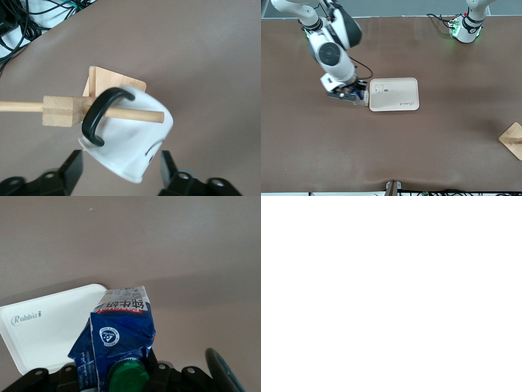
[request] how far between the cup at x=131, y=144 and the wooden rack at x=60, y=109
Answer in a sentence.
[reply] From the cup at x=131, y=144 to the wooden rack at x=60, y=109 it is 8.9 cm.
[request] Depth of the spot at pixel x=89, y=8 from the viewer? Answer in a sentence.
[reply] Relative to the camera, the spot at pixel x=89, y=8 sits at a depth of 47.9 cm.
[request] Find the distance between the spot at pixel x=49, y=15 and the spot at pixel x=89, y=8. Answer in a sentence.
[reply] The vector from the spot at pixel x=49, y=15 to the spot at pixel x=89, y=8 has a length of 12.0 cm.
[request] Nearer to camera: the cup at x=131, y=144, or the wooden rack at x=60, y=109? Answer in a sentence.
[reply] Comparing the cup at x=131, y=144 and the wooden rack at x=60, y=109, the smaller distance from the camera belongs to the wooden rack.
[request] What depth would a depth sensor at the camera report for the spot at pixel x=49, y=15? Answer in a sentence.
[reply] The spot at pixel x=49, y=15 is at a depth of 49.3 cm.
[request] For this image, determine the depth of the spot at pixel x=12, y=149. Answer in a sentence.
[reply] The distance between the lens and the spot at pixel x=12, y=149 is 48.3 cm.
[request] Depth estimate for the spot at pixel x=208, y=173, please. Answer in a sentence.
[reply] In this image, the depth of the spot at pixel x=208, y=173 is roughly 47.2 cm.
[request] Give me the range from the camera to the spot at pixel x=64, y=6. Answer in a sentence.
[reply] In this image, the depth of the spot at pixel x=64, y=6 is roughly 49.2 cm.
